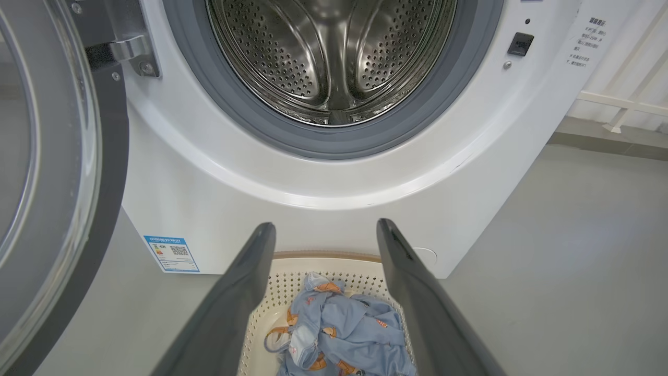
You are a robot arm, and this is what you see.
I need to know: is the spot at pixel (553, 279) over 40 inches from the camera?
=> no
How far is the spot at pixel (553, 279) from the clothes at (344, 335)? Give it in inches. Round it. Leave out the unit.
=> 22
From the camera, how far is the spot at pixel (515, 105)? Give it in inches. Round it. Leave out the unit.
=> 12
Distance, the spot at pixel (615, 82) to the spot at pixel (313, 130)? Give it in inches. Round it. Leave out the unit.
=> 61
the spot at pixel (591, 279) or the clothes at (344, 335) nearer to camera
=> clothes at (344, 335)
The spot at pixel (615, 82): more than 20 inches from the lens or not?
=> yes
